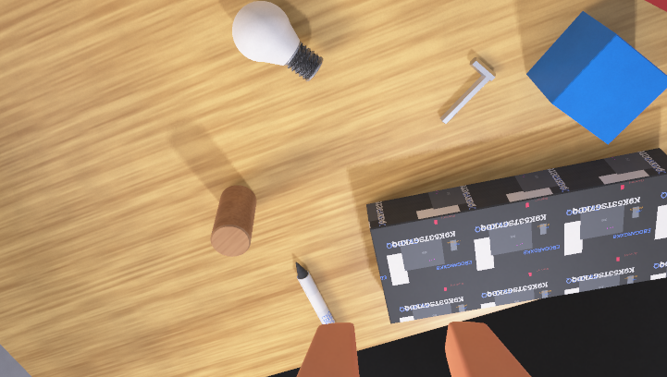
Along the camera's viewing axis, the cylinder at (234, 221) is 36.1 cm out.
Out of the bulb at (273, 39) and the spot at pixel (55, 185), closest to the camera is the bulb at (273, 39).
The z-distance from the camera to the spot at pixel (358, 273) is 44.1 cm.
